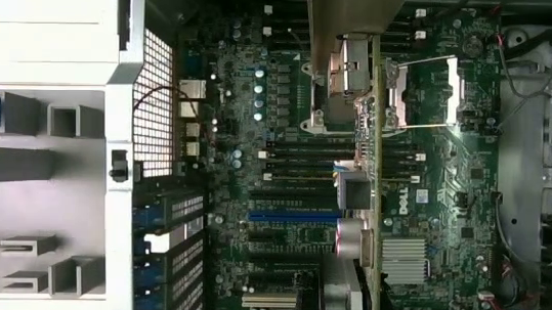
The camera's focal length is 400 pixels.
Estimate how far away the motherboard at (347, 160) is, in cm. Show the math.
Real size: about 29.9 cm
Edge pixels: (191, 164), (497, 157)
Size in pixels = sqrt((497 - 191)^2 + (164 - 157)^2) = 306 px
Depth = focal length * real size / size in pixels = 400 * 29.9 / 306 = 39.1 cm
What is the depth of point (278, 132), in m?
0.394
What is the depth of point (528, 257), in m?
0.413
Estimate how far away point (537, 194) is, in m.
0.413
